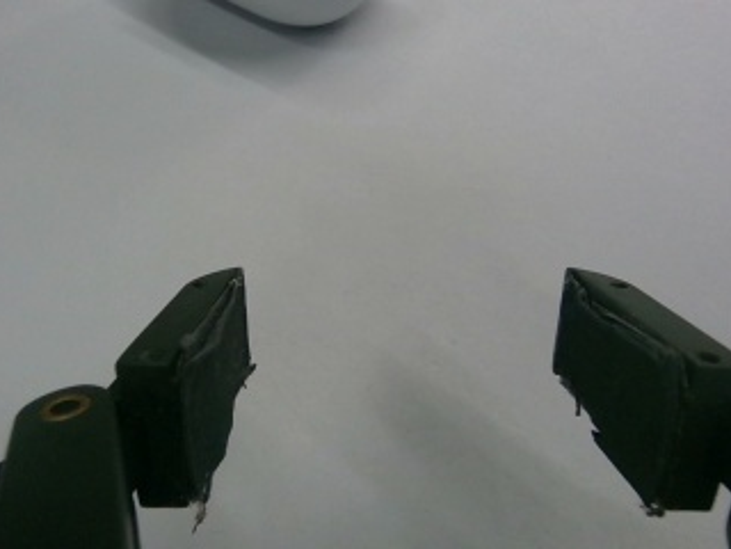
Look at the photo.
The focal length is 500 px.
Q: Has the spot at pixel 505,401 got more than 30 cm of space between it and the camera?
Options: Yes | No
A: No
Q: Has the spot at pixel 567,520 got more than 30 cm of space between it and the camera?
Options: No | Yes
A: No
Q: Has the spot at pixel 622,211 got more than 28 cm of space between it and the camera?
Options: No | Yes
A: No
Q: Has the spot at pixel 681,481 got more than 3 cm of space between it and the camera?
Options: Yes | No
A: Yes
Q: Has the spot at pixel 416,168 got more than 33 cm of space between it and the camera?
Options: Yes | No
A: No
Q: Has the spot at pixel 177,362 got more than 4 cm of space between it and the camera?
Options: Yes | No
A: Yes
